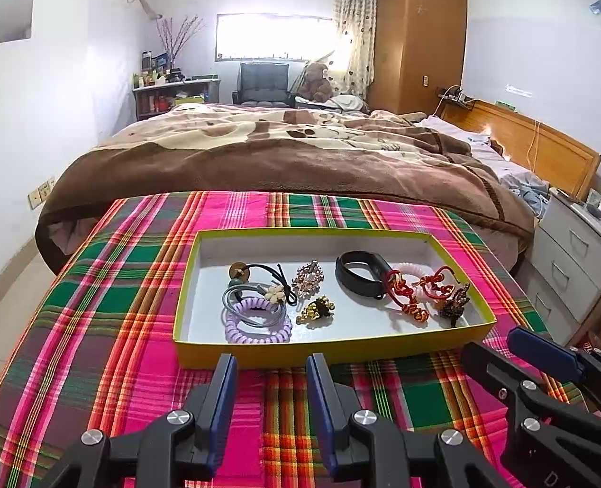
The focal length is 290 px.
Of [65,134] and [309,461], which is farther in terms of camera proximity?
[65,134]

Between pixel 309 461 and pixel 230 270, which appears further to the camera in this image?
pixel 230 270

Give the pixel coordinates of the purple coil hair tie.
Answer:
[257, 324]

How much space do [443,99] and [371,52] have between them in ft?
3.070

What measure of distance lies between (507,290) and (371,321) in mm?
229

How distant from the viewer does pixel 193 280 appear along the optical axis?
25.7 cm

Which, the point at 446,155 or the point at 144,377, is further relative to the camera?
the point at 446,155

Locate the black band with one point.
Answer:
(360, 273)

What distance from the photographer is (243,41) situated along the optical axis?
7.731ft

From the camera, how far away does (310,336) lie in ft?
0.750

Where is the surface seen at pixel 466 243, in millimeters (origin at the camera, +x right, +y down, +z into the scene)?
(261, -10, 407)

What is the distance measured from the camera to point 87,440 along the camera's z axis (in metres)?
0.049

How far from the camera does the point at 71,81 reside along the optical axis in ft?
3.920

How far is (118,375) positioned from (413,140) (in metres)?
1.404

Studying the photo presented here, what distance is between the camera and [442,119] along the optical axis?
2.015m

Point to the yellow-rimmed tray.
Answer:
(329, 352)

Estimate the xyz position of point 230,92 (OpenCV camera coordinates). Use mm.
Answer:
(-650, -1543, 2576)

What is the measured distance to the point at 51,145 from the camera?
3.755 ft

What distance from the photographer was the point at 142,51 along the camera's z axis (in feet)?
6.727

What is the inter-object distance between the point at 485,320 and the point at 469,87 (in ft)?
7.652

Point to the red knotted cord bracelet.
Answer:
(408, 292)
